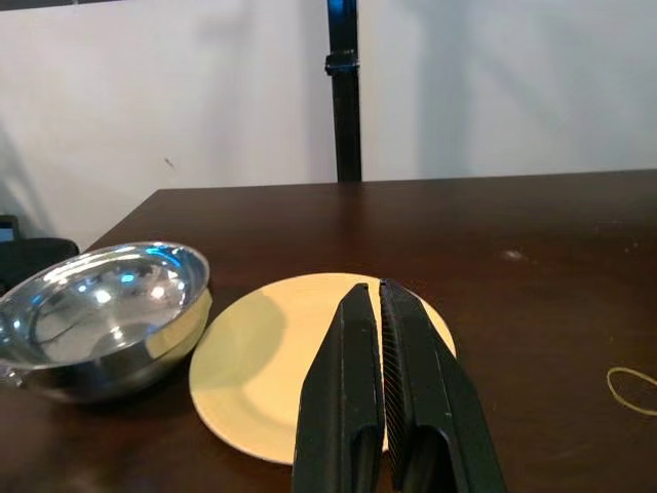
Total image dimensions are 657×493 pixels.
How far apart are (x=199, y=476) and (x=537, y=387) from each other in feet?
0.78

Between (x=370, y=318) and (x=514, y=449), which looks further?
(x=514, y=449)

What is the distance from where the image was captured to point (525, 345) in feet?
1.09

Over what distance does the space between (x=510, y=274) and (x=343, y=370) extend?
39.7cm

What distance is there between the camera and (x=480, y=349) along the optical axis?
13.08 inches

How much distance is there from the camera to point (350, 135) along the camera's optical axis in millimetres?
787

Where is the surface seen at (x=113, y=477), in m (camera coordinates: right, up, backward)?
(-0.135, -0.148, -0.260)

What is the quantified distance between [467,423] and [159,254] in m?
0.36

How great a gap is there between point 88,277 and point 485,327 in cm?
34.8

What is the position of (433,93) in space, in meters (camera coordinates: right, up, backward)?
(0.236, 0.331, -0.926)

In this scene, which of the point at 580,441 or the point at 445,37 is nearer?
the point at 580,441

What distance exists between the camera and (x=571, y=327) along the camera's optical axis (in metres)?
0.35

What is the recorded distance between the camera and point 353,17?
70.7 cm

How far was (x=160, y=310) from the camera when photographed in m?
0.37

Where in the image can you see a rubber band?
(632, 390)

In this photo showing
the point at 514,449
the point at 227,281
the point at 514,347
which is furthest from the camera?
the point at 227,281

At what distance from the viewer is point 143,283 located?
0.38 meters

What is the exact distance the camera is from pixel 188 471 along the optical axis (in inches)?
10.17

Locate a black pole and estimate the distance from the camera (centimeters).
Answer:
[345,92], 75.5 centimeters
